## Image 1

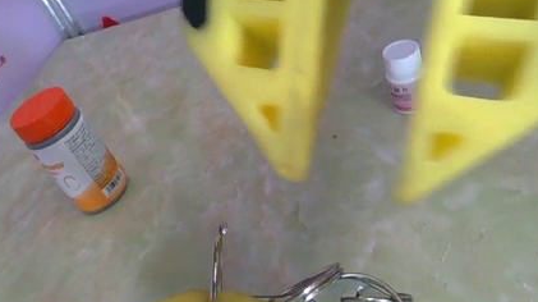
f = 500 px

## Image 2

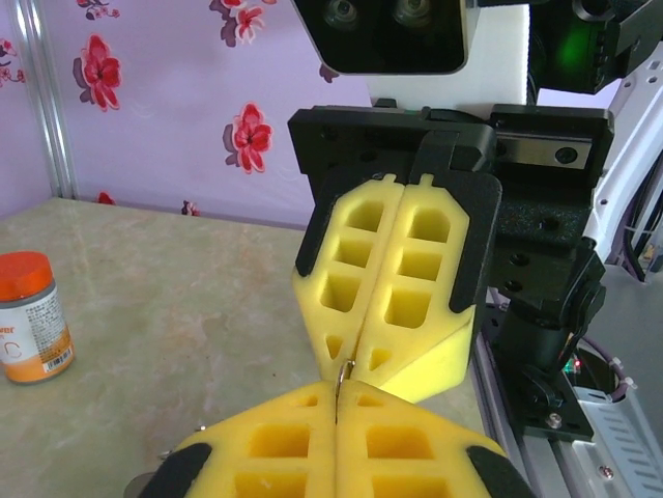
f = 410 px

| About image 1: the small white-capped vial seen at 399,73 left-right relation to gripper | Right |
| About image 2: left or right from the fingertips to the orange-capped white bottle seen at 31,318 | Left |
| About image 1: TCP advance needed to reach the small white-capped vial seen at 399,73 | 270 mm |
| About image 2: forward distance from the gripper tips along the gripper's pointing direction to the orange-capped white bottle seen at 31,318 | 189 mm |
